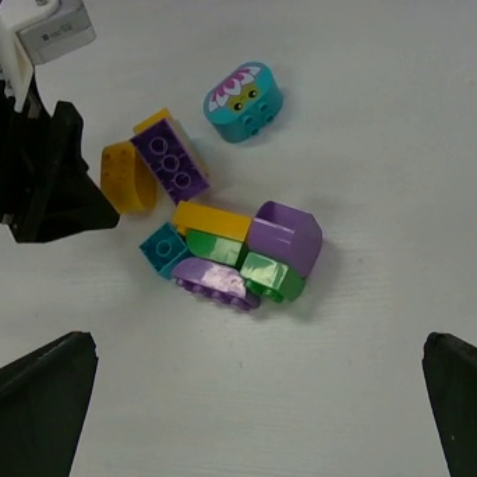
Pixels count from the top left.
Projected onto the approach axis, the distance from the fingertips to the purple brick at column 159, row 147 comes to 0.262 m.
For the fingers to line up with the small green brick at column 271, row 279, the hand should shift 0.009 m right.
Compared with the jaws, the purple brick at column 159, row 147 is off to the left.
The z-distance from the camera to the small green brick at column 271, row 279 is 0.365 m.
